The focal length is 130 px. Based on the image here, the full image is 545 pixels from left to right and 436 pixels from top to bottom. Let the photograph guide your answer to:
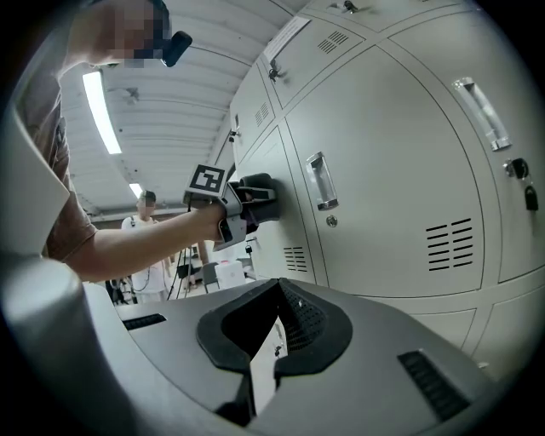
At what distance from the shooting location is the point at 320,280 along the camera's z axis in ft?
0.807

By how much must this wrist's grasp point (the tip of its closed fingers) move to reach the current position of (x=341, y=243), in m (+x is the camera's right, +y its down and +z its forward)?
(0.118, -0.005, 0.103)

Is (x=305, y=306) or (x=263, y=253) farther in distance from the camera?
(x=263, y=253)

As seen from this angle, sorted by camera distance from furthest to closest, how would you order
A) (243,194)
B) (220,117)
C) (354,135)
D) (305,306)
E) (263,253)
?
(220,117) → (263,253) → (243,194) → (354,135) → (305,306)

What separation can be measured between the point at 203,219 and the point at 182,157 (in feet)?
9.262

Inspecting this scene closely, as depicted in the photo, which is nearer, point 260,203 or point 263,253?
point 260,203

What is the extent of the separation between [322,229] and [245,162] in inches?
14.76

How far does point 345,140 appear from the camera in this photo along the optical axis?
0.182 meters

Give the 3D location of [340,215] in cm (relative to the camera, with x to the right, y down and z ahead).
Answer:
(10.7, -0.1, 20.7)

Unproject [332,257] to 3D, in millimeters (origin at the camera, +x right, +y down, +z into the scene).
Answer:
(102, 77, 223)

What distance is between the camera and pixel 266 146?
13.76 inches

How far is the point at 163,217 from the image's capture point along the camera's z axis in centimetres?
333.0

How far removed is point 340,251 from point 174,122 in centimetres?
241.3

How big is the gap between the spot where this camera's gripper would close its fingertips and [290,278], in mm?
243

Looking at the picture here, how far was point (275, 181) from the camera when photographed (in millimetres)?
330

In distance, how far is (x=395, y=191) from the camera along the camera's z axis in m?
0.138

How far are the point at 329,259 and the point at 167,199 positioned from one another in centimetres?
481.0

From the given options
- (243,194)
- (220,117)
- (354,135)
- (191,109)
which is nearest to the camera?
(354,135)

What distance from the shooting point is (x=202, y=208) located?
0.217 meters

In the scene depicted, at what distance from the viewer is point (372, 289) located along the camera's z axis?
6.52 inches

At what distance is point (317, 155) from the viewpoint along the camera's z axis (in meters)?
0.227

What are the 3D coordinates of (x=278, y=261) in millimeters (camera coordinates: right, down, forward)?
(2, 126, 352)

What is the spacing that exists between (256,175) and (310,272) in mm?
246

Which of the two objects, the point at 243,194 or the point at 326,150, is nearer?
the point at 326,150

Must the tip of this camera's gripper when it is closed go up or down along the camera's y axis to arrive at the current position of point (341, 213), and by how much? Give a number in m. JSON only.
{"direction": "up", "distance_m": 0.058}

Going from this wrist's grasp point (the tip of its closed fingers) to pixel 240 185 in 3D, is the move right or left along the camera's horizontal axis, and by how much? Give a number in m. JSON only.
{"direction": "left", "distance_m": 0.068}

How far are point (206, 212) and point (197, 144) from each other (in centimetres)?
251.0
